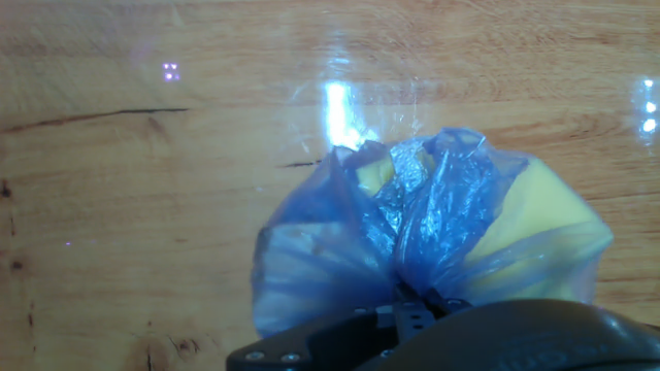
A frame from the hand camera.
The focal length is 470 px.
Question: Guess how far the spot at (616, 298) is from the lens. Don't use digits.
Answer: Forty-five centimetres

Question: Guess how far the spot at (196, 229) is from the lens. Don't use digits.
Answer: Forty-five centimetres

Question: Guess how far the spot at (178, 147) is from the lens. Don't use digits.
Answer: Forty-five centimetres

Question: Guess how far the spot at (46, 290) is from the lens. Don't use digits.
Answer: Forty-six centimetres

Question: Guess how far the spot at (551, 28) is from the lens. Don't use digits.
Answer: Forty-four centimetres

Question: Guess how far the spot at (300, 180) is from the lens. Don't use digits.
Answer: Forty-five centimetres

Question: Could you estimate how far the spot at (35, 161) is from the camera? Don't use digits.
Answer: Forty-six centimetres

